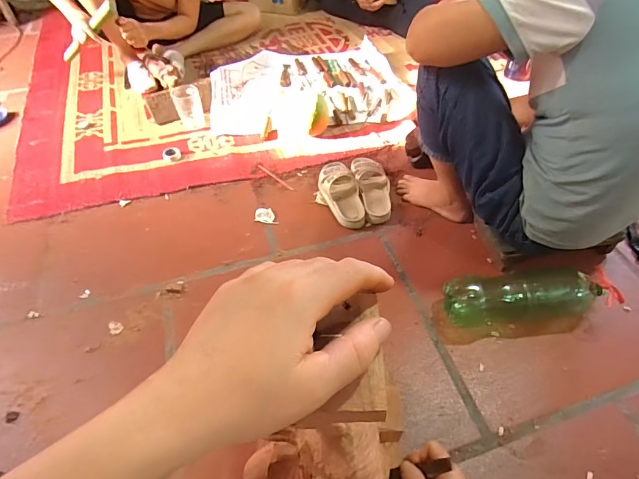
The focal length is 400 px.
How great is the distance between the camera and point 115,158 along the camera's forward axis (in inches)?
48.01

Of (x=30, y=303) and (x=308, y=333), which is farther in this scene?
(x=30, y=303)

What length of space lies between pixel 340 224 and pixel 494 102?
1.486 feet

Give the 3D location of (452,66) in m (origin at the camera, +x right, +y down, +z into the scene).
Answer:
(0.230, -0.297, 0.672)

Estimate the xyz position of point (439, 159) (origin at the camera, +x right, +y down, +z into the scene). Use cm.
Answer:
(25.9, -17.1, 83.9)

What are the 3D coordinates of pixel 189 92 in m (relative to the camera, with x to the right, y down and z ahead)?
(-0.397, -0.451, 1.261)

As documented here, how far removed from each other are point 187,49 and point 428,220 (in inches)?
46.99

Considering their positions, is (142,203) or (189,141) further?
(189,141)

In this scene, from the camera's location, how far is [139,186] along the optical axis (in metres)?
1.130

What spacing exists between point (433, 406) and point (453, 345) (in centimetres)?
13.7

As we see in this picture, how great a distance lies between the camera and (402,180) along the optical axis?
42.98 inches

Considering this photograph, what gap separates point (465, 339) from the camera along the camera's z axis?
79.8cm

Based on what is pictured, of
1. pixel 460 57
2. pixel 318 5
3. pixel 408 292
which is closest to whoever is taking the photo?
pixel 460 57

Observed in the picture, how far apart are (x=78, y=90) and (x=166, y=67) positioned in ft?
1.184

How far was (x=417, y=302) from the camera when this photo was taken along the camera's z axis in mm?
866

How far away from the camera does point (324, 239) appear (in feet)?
3.227

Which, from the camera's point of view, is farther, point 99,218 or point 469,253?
point 99,218

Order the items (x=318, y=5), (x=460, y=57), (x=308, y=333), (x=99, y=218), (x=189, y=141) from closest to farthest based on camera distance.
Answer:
(x=308, y=333) < (x=460, y=57) < (x=99, y=218) < (x=189, y=141) < (x=318, y=5)

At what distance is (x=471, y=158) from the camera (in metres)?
0.751

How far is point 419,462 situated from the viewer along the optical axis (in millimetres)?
464

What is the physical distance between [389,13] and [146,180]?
1.256m

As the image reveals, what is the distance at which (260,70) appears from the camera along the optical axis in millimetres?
1519

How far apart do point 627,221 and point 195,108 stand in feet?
3.848
